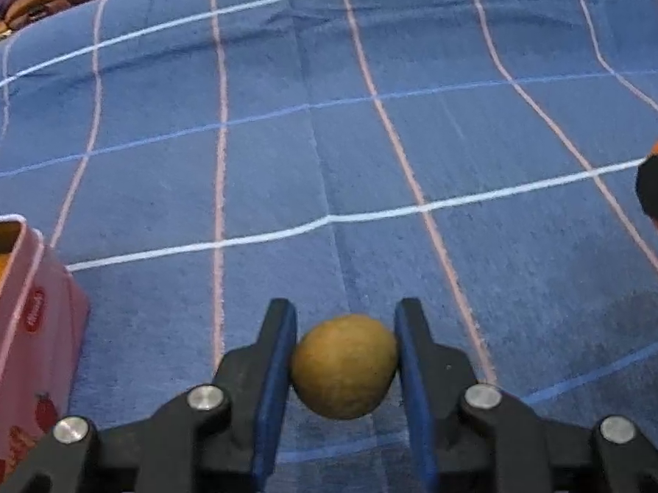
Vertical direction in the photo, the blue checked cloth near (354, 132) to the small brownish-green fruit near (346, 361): down.
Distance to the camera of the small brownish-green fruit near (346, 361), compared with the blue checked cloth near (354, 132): closer.
